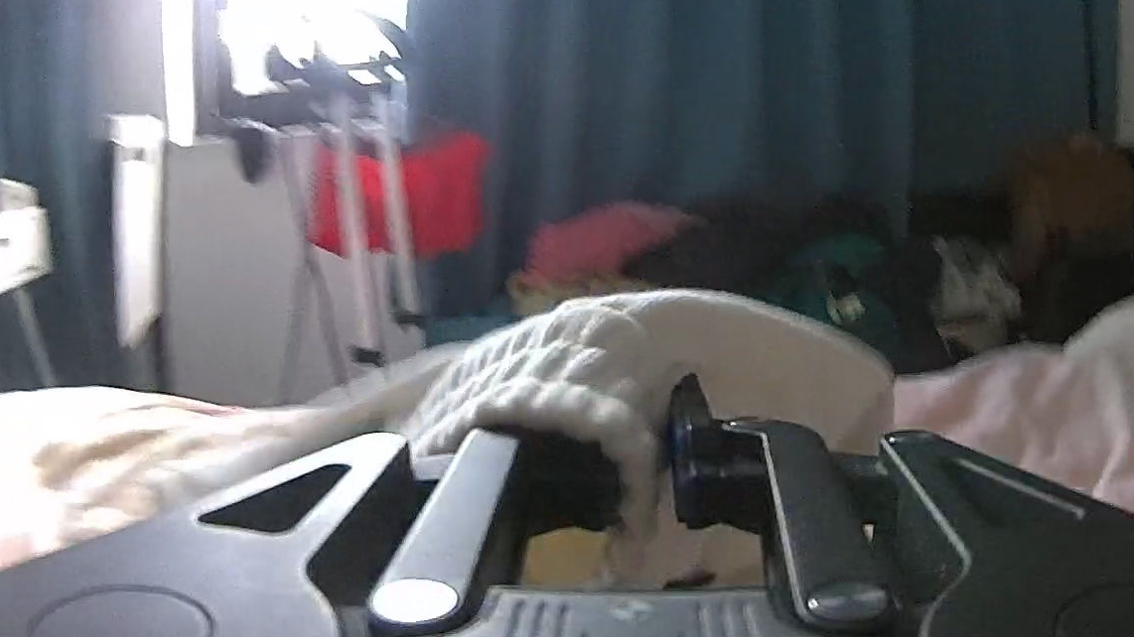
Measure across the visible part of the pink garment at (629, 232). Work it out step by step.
Actual span ≈ 32.5 cm
Opposite edges: (527, 266), (686, 214)
Apparent span = √((686 - 527)² + (266 - 214)²) = 167 px
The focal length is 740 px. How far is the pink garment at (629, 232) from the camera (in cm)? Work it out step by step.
Depth = focal length × actual span / apparent span = 740 × 32.5 / 167 = 144.0 cm
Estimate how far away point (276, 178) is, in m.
1.573
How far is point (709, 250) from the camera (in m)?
1.274
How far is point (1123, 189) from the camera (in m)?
1.211
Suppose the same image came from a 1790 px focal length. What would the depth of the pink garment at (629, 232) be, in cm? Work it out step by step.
Depth = focal length × actual span / apparent span = 1790 × 32.5 / 167 = 348.4 cm
